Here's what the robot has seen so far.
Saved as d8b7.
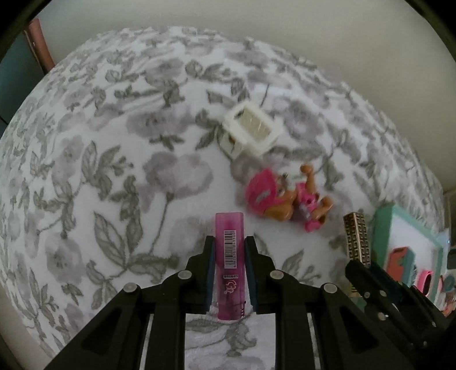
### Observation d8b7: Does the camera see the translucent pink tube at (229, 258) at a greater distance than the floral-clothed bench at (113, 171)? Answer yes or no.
No

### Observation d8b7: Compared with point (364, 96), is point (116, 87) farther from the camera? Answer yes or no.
No

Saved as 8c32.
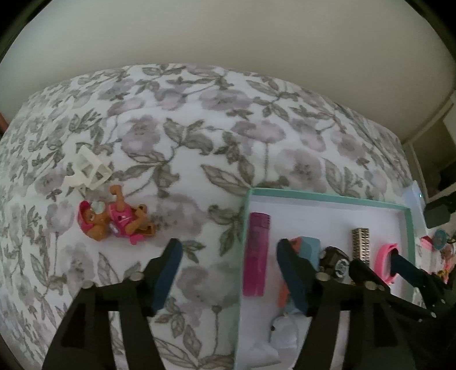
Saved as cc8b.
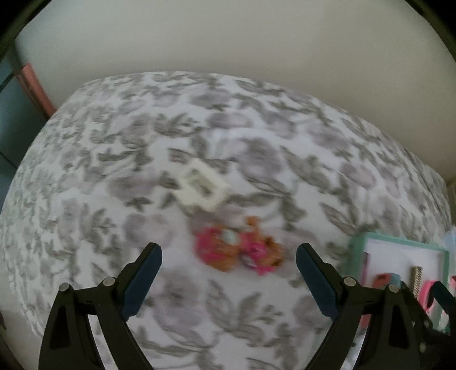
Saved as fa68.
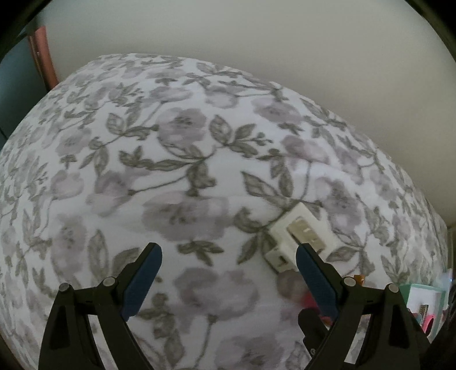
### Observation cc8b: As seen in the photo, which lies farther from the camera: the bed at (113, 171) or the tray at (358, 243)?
The bed

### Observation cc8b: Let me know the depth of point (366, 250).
6.2 inches

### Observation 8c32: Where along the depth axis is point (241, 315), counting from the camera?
5.3 inches

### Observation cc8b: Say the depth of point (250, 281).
6.2 inches

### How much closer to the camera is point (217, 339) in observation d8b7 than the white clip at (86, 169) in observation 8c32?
2.4 inches

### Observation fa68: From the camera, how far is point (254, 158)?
7.5 inches

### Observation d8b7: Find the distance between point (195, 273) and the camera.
3.0 inches

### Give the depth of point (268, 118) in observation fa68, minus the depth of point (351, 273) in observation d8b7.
4.7 inches

